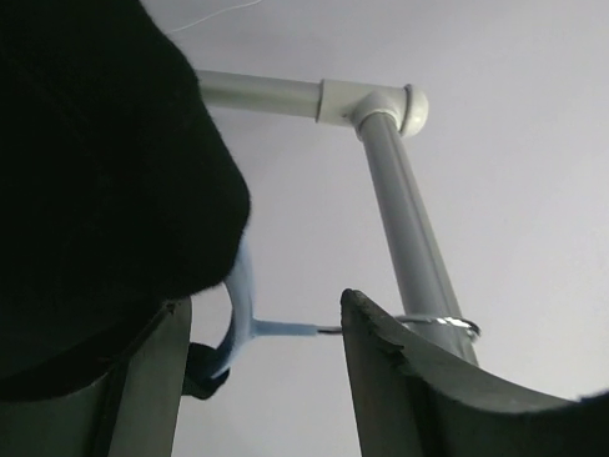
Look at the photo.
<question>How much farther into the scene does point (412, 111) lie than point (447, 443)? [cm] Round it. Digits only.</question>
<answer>22</answer>
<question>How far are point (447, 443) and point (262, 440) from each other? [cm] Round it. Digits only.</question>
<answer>50</answer>
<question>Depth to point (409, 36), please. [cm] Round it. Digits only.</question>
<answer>37</answer>
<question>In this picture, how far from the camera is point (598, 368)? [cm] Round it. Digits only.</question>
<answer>54</answer>
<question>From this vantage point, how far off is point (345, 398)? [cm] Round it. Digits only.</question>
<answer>50</answer>
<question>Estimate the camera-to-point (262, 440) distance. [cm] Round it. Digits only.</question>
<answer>51</answer>
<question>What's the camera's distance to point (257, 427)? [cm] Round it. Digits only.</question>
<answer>50</answer>
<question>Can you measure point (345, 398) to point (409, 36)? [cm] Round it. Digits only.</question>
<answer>34</answer>
